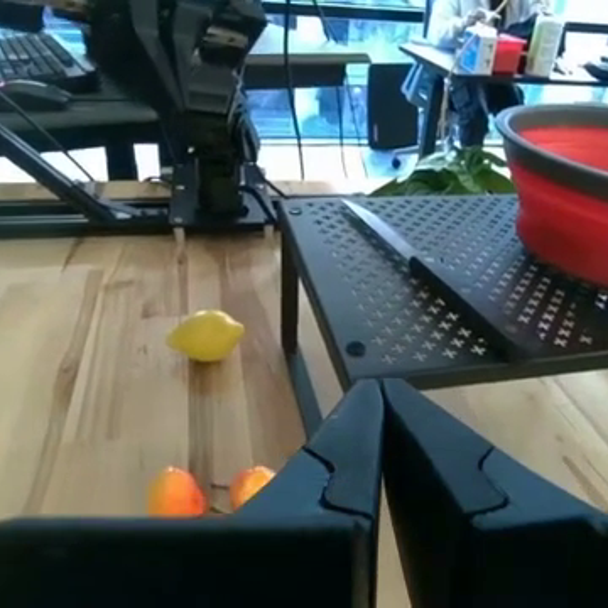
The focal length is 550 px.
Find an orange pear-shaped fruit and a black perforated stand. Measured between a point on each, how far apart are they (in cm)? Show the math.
Orange pear-shaped fruit: at (176, 497), depth ≈ 32.6 cm
Black perforated stand: at (585, 328), depth ≈ 29.8 cm
Offset across the image ≈ 25.3 cm
Depth offset = 32.6 - 29.8 = 2.8 cm
Total distance = √(offset across the image² + depth offset²) = √(25.3² + 2.8²) = 25.5 cm
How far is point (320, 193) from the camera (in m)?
0.813
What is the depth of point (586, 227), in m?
0.302
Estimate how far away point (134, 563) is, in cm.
3.5
